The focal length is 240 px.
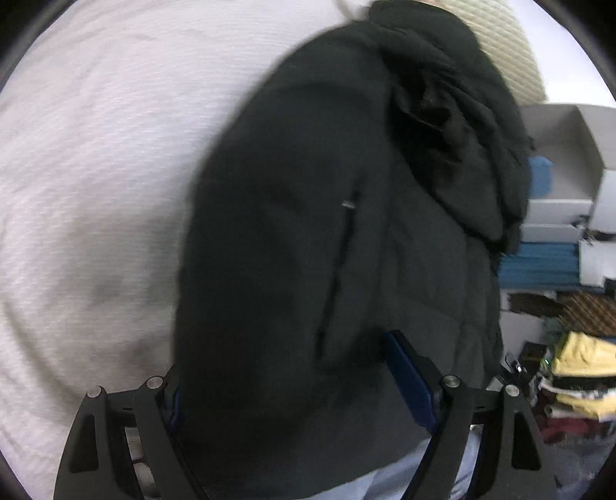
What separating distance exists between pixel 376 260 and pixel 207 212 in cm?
8.7

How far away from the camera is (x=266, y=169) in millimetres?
92

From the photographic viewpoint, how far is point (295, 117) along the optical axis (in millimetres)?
97

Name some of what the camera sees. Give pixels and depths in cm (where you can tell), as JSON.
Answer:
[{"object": "pale bedspread", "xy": [96, 154]}, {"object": "black jacket", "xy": [327, 250], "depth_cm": 10.5}]

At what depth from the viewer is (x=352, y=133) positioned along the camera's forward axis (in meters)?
0.11

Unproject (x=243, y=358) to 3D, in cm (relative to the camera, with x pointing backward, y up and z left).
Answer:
(-8.7, -3.5, 2.4)

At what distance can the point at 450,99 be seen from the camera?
13.2 centimetres

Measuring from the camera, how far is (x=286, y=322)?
9.5 centimetres

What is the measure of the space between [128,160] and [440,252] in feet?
0.74

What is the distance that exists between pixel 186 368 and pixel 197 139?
4.43 inches

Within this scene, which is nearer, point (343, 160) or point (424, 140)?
point (343, 160)

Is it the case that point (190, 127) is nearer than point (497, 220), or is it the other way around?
point (190, 127)

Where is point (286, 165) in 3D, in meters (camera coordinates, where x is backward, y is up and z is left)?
(-0.095, 0.044, 0.008)

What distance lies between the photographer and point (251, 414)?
8.4cm

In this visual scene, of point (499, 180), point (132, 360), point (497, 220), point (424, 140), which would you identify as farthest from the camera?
point (497, 220)

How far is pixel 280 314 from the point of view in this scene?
0.09 meters

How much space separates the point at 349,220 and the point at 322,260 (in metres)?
0.03

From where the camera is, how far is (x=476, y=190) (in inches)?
6.92
